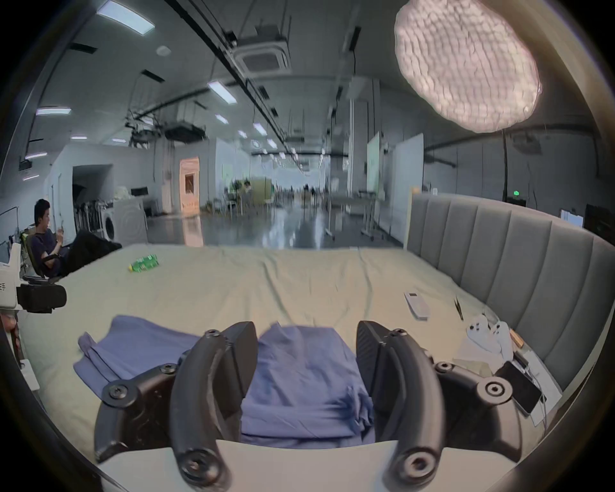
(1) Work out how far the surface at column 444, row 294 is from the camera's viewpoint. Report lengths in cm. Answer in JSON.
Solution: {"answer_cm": 52}
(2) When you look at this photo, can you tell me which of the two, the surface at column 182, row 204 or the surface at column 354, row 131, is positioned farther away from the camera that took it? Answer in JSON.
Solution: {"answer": "surface at column 182, row 204"}
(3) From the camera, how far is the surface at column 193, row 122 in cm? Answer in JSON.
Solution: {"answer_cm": 506}
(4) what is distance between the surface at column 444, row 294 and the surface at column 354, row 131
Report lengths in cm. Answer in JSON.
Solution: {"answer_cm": 598}
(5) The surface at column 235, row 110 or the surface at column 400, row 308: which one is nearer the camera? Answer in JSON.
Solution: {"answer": "surface at column 400, row 308"}
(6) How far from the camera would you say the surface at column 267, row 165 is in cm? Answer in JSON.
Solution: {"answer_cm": 677}
